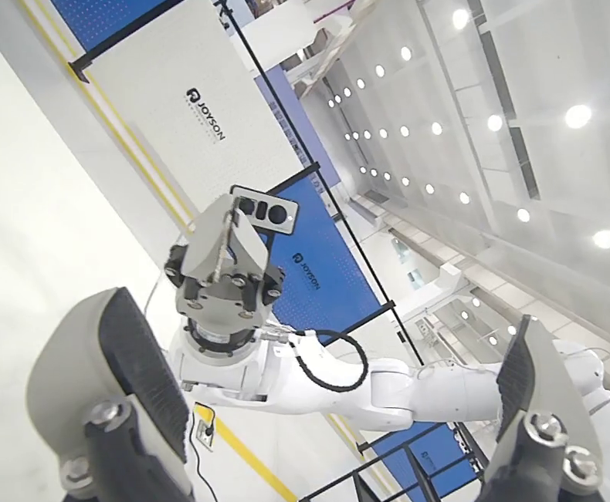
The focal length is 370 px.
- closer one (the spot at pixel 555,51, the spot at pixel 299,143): the spot at pixel 299,143
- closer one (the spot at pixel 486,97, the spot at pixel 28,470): the spot at pixel 28,470
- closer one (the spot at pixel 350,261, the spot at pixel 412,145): the spot at pixel 350,261
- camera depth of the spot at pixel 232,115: 3.0 m
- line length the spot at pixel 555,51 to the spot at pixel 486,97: 1.7 m
